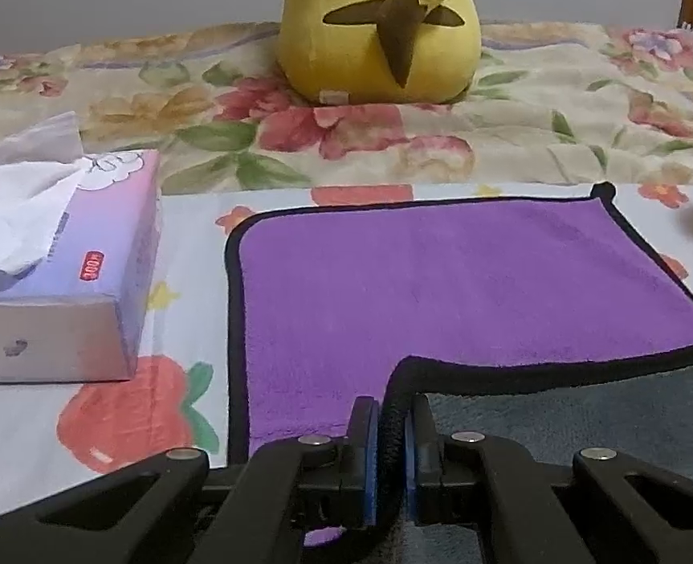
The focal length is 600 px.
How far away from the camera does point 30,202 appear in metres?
0.294

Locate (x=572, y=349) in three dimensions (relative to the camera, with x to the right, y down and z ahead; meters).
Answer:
(0.124, 0.037, 0.312)

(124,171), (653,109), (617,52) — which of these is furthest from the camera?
(617,52)

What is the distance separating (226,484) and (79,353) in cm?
21.2

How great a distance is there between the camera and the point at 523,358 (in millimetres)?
305

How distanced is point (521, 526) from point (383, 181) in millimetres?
449

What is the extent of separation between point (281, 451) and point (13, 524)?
0.159ft

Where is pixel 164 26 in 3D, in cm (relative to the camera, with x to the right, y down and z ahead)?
(-51.3, -69.6, 148.4)

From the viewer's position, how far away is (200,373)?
0.296 meters

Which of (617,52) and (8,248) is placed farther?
(617,52)

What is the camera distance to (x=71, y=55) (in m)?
0.773

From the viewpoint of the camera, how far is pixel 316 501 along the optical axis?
0.096 m

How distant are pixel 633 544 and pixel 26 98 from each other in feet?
2.529

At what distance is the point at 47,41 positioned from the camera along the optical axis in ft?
4.718

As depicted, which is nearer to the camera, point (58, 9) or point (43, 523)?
point (43, 523)

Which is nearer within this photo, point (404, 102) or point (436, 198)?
point (436, 198)

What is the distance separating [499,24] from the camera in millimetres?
899

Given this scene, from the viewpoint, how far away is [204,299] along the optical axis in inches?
13.55

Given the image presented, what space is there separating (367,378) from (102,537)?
0.749ft

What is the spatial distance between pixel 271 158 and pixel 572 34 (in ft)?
2.155

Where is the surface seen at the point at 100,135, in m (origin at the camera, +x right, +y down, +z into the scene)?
(-0.264, -0.154, 0.586)

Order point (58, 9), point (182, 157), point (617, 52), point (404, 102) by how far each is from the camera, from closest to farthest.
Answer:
1. point (182, 157)
2. point (404, 102)
3. point (617, 52)
4. point (58, 9)

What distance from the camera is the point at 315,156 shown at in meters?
0.533
